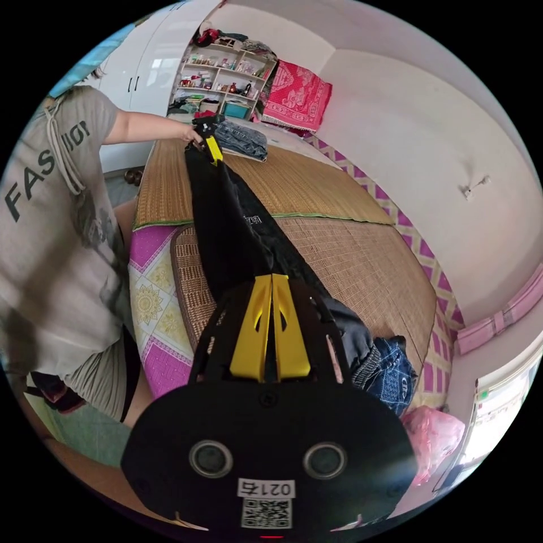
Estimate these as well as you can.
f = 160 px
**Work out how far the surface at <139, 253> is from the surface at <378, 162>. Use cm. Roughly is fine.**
255 cm.

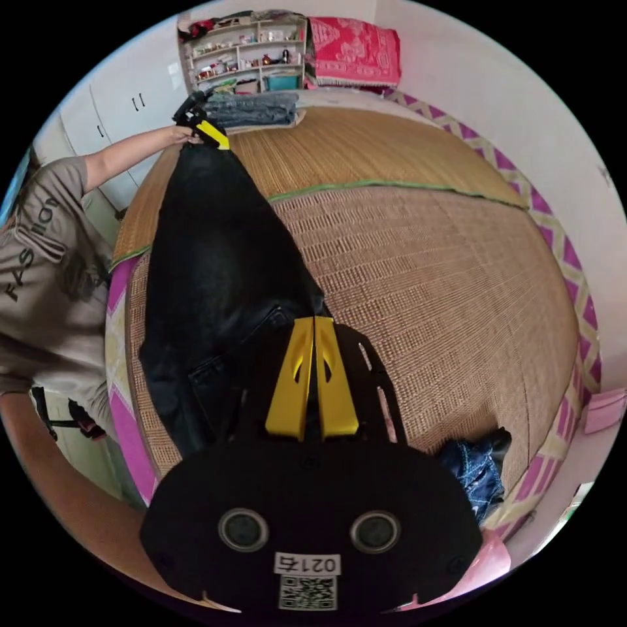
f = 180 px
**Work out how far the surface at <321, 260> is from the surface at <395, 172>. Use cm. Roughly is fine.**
44 cm.

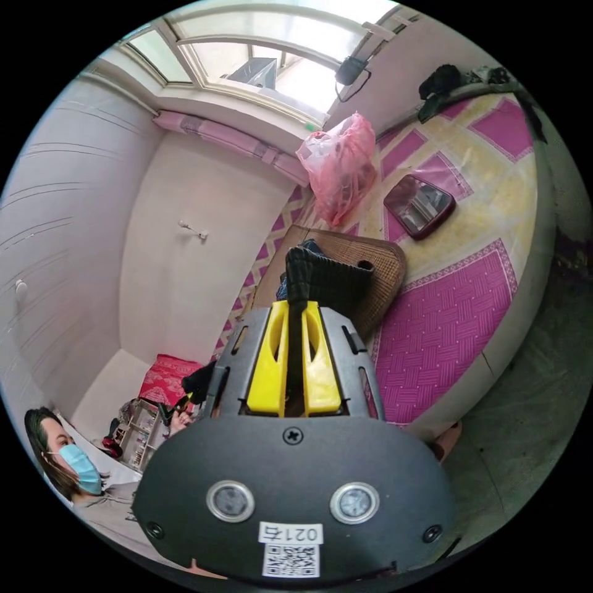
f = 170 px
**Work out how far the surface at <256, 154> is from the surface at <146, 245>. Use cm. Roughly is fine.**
202 cm.

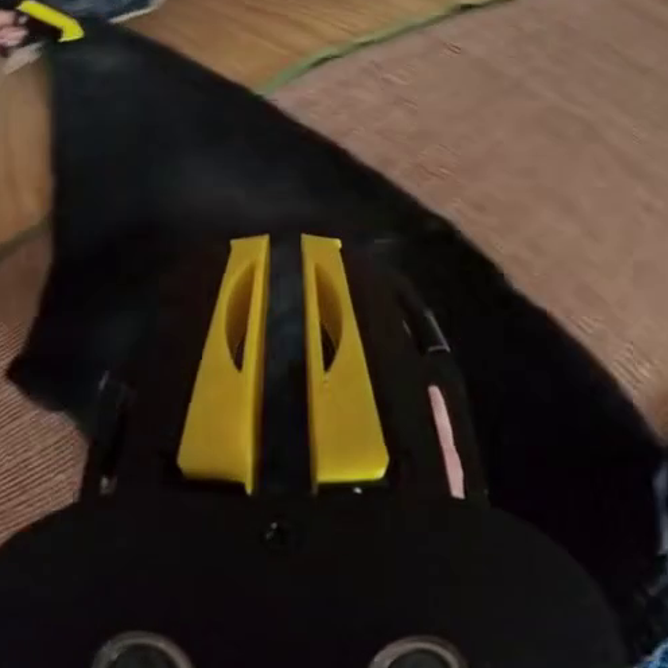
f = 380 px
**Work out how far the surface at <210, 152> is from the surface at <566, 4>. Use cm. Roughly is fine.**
87 cm.

